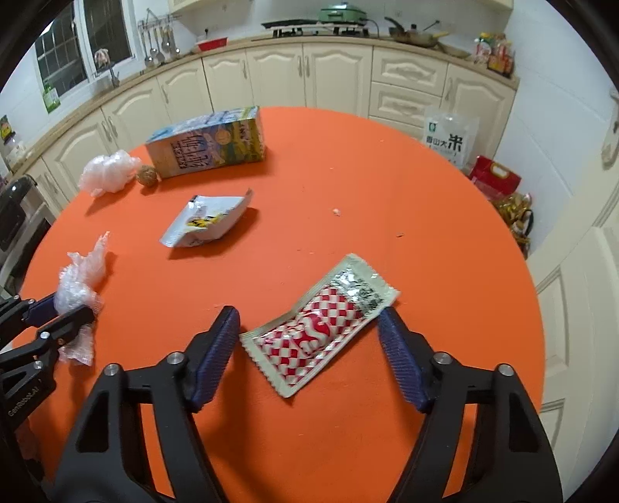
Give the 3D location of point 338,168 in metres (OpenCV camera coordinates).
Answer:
(0.027, -0.070, 0.199)

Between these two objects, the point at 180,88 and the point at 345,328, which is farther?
the point at 180,88

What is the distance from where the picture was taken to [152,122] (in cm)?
117.9

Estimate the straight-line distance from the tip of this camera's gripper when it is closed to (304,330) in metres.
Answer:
0.019

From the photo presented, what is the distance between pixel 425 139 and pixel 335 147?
1.208m

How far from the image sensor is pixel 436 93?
943 mm

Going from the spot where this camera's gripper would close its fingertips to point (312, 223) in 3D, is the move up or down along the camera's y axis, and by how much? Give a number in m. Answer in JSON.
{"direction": "up", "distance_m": 0.054}

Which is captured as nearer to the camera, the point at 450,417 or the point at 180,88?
the point at 450,417

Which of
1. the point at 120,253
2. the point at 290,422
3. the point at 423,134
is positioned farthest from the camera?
the point at 423,134

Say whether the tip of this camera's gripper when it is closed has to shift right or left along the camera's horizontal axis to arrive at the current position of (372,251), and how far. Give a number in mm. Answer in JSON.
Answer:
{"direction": "right", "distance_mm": 38}

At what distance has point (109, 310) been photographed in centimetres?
11.9

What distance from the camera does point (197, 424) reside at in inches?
3.29

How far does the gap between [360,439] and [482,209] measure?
0.195 meters

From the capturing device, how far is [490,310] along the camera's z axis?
11.1cm

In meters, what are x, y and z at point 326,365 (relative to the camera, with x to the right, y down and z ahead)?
(0.009, 0.055, 0.103)

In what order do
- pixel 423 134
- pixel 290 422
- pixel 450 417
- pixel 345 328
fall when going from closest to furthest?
pixel 450 417
pixel 290 422
pixel 345 328
pixel 423 134

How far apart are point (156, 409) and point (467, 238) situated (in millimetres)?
196

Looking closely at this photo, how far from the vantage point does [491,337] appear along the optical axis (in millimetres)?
100

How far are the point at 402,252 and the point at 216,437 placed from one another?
0.487 feet

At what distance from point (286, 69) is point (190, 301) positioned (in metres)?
1.592

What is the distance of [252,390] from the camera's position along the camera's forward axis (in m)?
0.096

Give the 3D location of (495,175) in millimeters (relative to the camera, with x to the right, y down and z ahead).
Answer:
(835, -328, 782)

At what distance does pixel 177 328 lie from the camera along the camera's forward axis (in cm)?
11.5

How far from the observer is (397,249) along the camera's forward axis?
5.62 inches

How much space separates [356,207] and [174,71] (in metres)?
1.830

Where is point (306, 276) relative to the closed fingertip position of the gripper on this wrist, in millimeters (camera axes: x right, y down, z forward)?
(-2, -21, 5)

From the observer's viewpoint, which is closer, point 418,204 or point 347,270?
point 347,270
